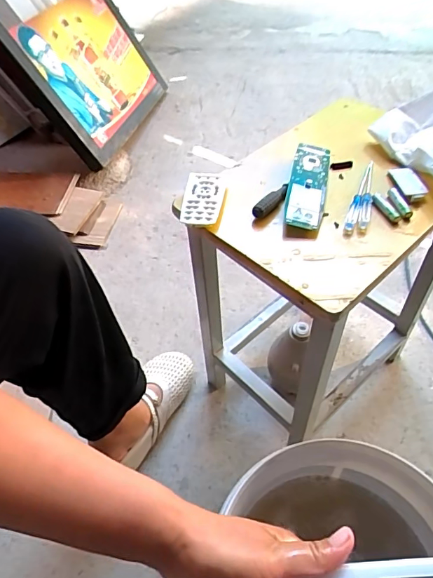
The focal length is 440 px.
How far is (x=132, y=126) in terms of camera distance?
1366 mm

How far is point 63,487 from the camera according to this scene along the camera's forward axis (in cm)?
30.0

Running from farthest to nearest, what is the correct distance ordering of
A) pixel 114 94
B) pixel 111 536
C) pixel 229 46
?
pixel 229 46, pixel 114 94, pixel 111 536

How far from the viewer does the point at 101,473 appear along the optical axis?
309mm

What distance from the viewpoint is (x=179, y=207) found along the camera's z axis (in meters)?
0.498

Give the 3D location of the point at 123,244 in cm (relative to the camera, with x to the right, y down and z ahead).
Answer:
(-23.4, -11.2, 110.3)

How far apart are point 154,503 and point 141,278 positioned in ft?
2.495

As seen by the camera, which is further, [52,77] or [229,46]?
[229,46]

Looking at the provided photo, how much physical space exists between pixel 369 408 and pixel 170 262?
53.5cm

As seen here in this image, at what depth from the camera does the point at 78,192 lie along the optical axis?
118.8cm

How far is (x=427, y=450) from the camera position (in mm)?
737

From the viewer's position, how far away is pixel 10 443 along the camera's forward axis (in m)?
0.302

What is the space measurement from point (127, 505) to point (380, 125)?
1.626 feet

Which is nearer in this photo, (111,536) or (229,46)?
(111,536)

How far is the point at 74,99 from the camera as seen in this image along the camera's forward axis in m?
1.173

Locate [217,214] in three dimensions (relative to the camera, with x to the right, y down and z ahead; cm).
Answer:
(0.1, -8.1, 47.6)

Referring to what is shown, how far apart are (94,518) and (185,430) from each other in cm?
48.8

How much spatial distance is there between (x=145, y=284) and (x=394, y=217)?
666 mm

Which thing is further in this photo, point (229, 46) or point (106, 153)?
point (229, 46)

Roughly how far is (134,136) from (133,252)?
48.2 centimetres

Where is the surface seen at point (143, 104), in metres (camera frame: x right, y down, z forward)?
(-0.240, -0.610, 1.448)

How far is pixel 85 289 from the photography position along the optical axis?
0.475 meters

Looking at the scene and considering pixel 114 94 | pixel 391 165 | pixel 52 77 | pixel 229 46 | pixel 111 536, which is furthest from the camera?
pixel 229 46
